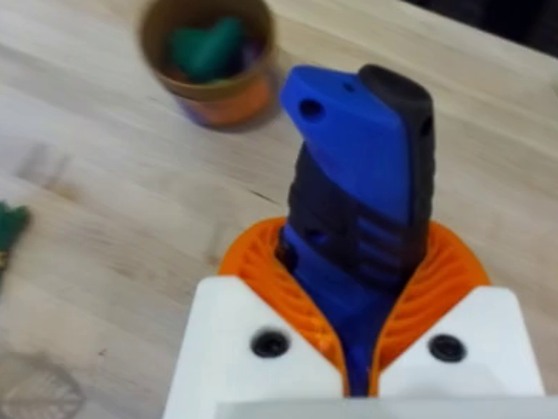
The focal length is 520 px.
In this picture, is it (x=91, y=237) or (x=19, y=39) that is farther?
(x=19, y=39)

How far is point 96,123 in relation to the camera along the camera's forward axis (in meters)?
0.648

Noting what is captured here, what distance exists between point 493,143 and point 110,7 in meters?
0.527

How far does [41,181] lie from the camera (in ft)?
2.050

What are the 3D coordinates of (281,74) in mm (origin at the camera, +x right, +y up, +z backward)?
(4, 171, -663)

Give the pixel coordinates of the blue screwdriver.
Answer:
[356, 167]

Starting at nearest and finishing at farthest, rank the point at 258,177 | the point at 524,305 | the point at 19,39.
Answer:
the point at 524,305 → the point at 258,177 → the point at 19,39

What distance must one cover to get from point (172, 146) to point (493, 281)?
1.306ft

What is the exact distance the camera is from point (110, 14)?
710 mm

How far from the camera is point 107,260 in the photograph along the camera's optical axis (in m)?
0.585

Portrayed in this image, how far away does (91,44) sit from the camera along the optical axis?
69.3 centimetres

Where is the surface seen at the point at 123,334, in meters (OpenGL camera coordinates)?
(-0.156, -0.127, -0.555)

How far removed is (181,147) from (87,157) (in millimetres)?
107

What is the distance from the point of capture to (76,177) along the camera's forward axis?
623 millimetres

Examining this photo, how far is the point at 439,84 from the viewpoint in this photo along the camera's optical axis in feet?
2.122

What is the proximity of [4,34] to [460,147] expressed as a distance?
592mm

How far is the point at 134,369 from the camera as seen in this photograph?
54.1 centimetres

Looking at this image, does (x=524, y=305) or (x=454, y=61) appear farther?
(x=454, y=61)
